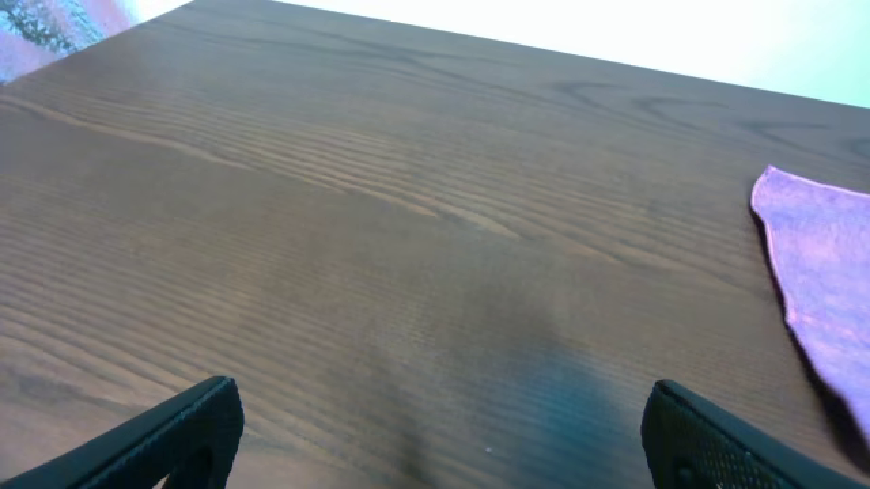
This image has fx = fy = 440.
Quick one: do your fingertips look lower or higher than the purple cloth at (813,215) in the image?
lower

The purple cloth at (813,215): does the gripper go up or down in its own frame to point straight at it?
down

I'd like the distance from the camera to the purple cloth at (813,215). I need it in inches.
14.1 inches

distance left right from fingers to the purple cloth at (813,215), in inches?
12.1 inches right

